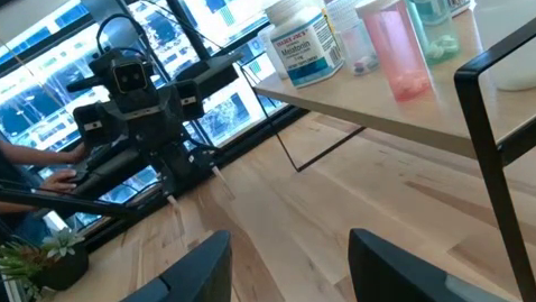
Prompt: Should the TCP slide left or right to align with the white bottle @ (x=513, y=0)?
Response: right

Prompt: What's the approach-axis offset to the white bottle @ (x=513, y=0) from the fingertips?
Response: 76 mm

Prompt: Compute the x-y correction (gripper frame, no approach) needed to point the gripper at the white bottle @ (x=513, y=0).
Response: right: 96 mm, up: 74 mm

